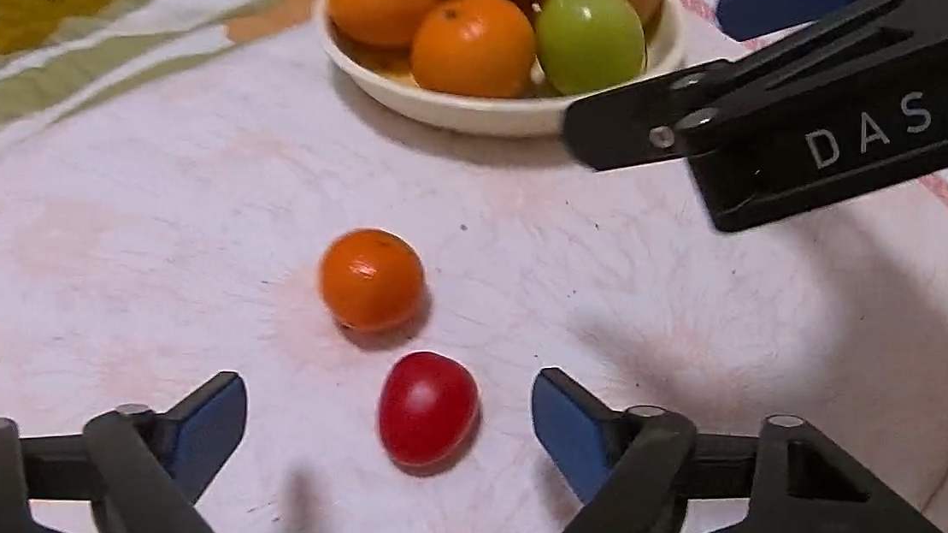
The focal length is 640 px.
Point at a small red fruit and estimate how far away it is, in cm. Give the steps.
Position in the image: (426, 411)
Edges: (414, 468), (440, 355)
Span in pixels = sqrt((440 - 414)**2 + (468 - 355)**2) = 116 px
Real span ~ 3.6 cm
Depth = focal length * real span / span in pixels = 640 * 3.6 / 116 = 19.9 cm
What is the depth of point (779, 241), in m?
0.240
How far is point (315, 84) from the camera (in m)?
0.337
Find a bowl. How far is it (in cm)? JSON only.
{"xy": [465, 109], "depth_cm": 26.0}
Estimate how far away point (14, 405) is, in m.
0.219
